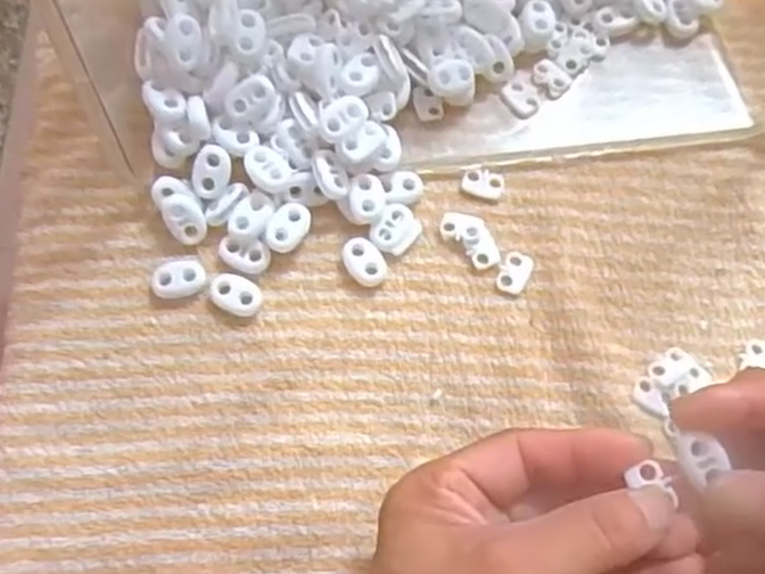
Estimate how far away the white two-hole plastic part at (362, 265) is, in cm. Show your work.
Endpoints: (365, 237), (365, 287)
True size ≈ 2.1 cm
Apparent size = 287 - 237 = 50 px
Focal length ≈ 780 px
Depth = focal length × true size / apparent size = 780 × 2.1 / 50 = 32.8 cm
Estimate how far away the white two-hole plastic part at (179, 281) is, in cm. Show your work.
Endpoints: (151, 279), (208, 279)
True size ≈ 2.4 cm
Apparent size = 208 - 151 = 57 px
Depth = focal length × true size / apparent size = 780 × 2.4 / 57 = 32.8 cm
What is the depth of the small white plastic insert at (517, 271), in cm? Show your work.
Endpoints: (524, 253), (504, 294)
True size ≈ 2.0 cm
Apparent size = √((524 - 504)² + (294 - 253)²) = 46 px
Depth = focal length × true size / apparent size = 780 × 2.0 / 46 = 33.9 cm
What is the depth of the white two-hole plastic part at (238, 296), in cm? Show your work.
Endpoints: (208, 296), (263, 296)
True size ≈ 2.3 cm
Apparent size = 263 - 208 = 55 px
Depth = focal length × true size / apparent size = 780 × 2.3 / 55 = 32.6 cm
